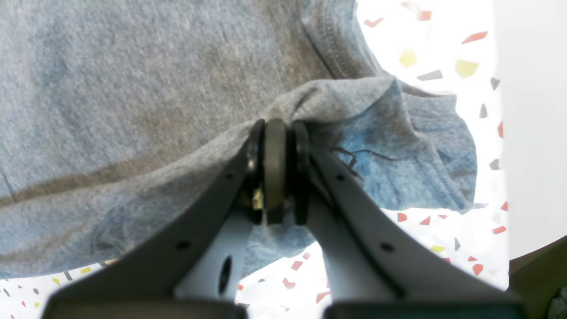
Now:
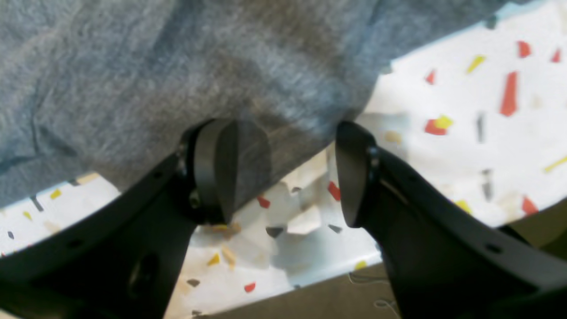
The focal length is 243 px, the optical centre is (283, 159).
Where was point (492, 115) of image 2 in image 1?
hidden
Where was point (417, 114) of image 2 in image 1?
hidden
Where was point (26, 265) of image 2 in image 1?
on the gripper
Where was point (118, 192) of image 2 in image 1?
hidden
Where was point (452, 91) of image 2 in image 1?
hidden
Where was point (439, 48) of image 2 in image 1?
hidden
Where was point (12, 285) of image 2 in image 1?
on the gripper
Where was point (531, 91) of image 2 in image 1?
hidden
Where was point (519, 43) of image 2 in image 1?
[397, 214]
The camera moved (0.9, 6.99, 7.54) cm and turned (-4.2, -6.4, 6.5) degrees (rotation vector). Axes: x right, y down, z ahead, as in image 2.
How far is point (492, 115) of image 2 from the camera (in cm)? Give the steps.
Match in image 1: hidden, so can't triangulate
Depth ≈ 11.5 cm
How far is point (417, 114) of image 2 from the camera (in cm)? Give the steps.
Match in image 1: hidden, so can't triangulate
Depth ≈ 11.8 cm
